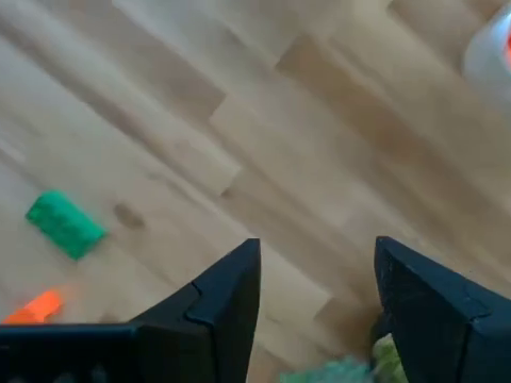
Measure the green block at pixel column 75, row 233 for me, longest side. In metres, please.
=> 0.064 m
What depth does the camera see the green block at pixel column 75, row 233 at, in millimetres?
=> 317 mm
